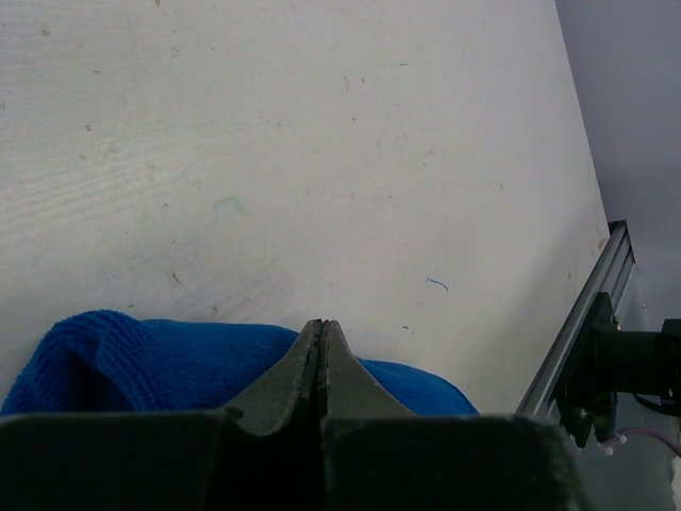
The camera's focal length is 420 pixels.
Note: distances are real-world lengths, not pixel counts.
How far is the spot at x=645, y=17 to the spot at x=214, y=133? -> The estimated distance from the spot at x=214, y=133 to the spot at x=645, y=17 is 61.7 centimetres.
Report the point-to-point distance between the spot at x=536, y=298 and the spot at x=143, y=27. -> In the real scene, the spot at x=536, y=298 and the spot at x=143, y=27 are separated by 36.1 centimetres, point to point.
Find the distance between the spot at x=536, y=298 and the camera. -> The distance between the lens and the spot at x=536, y=298 is 38.1 centimetres.
distance from camera to the spot at x=518, y=60? -> The picture puts the spot at x=518, y=60 at a depth of 41.4 centimetres.
What's the distance to the spot at x=62, y=103 from the camera position? -> The estimated depth of the spot at x=62, y=103 from the camera is 13.1 centimetres.
How far does the camera sit from the spot at x=507, y=131? -> The spot at x=507, y=131 sits 37.4 centimetres from the camera.
What depth would a depth sensor at the camera report for the spot at x=143, y=27? -> The distance between the lens and the spot at x=143, y=27 is 15.2 centimetres.
Relative to the spot at x=214, y=133, how far back does the spot at x=645, y=17 sit? -> The front-to-back separation from the spot at x=214, y=133 back to the spot at x=645, y=17 is 35.6 centimetres.
